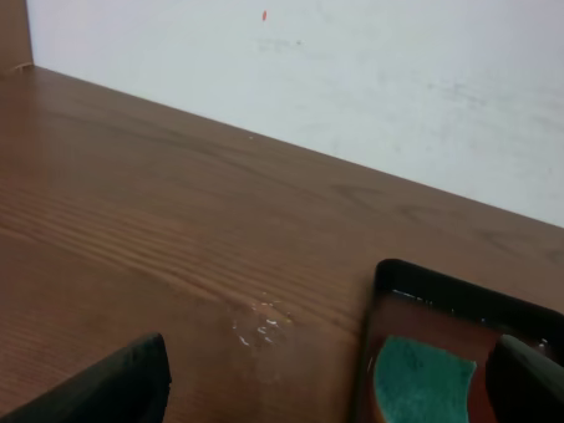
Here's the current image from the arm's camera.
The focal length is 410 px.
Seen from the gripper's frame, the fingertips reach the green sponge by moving 6.2cm right, 14.3cm down and 12.3cm forward.
